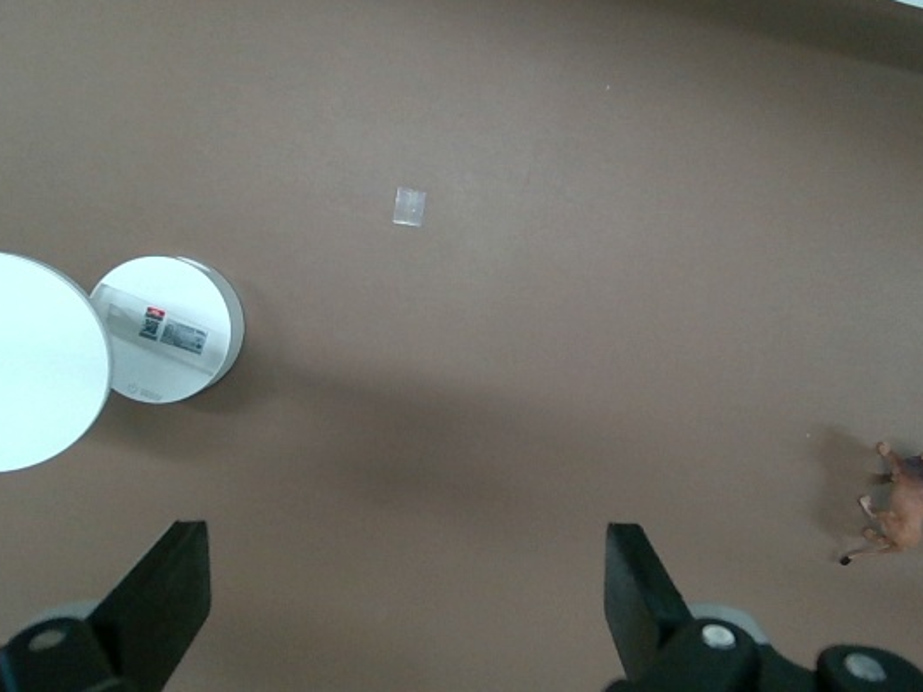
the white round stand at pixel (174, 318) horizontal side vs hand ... left
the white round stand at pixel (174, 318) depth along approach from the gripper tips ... 0.369 m
